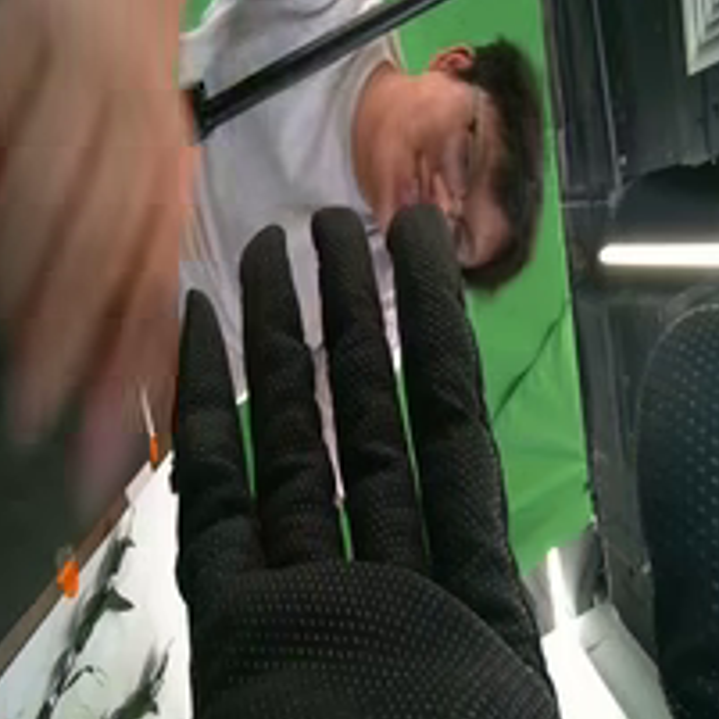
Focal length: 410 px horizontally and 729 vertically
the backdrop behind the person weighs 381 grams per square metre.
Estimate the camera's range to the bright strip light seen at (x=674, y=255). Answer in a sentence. The depth at the bright strip light seen at (x=674, y=255) is 173 centimeters.
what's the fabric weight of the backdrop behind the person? the backdrop weighs 381 grams per square metre.
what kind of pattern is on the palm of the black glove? small light dots
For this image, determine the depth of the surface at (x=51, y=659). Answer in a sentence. The camera sees the surface at (x=51, y=659) at a depth of 20 centimeters.
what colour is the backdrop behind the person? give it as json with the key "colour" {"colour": "green"}
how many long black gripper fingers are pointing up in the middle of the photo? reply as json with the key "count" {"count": 4}
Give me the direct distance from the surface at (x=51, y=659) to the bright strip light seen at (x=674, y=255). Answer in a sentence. The bright strip light seen at (x=674, y=255) lies at a distance from the surface at (x=51, y=659) of about 217 centimeters.
